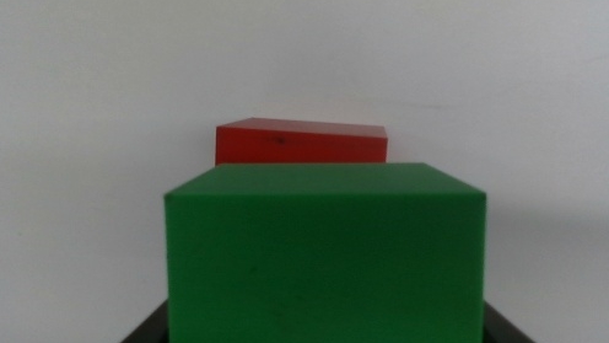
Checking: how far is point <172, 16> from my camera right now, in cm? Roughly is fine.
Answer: approx. 21 centimetres
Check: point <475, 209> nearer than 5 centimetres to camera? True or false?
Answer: false
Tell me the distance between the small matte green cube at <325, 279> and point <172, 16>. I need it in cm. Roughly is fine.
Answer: approx. 15 centimetres
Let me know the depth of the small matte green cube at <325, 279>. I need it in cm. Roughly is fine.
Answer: approx. 9 centimetres
